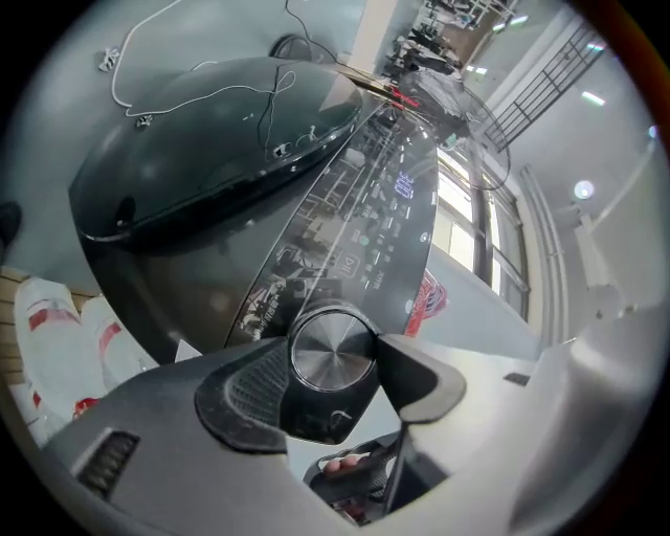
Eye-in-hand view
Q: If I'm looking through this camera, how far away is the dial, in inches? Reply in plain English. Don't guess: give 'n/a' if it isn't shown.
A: Maybe 3.6 inches.
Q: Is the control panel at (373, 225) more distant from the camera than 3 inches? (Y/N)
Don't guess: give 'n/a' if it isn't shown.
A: Y
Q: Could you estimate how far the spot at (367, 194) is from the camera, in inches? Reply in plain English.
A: That's 5.5 inches.
